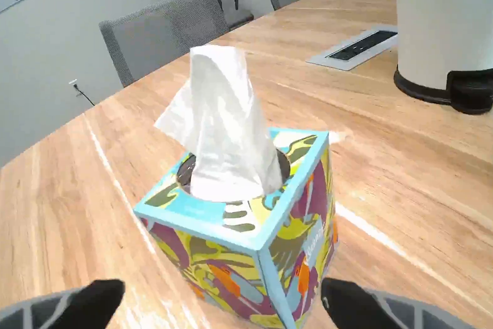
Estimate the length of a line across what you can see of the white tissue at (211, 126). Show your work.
True span ≈ 8.8 cm
Edges: (190, 60), (236, 200)
Apparent span = sqrt((236 - 190)^2 + (200 - 60)^2) = 147 px
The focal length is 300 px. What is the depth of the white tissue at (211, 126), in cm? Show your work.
Distance from the camera = focal length * true span / apparent span = 300 * 8.8 / 147 = 18.0 cm
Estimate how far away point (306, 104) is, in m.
0.51
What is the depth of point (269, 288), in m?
0.19
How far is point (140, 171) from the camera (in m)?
0.52
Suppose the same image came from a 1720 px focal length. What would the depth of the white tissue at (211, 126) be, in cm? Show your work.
Distance from the camera = focal length * true span / apparent span = 1720 * 8.8 / 147 = 103.0 cm
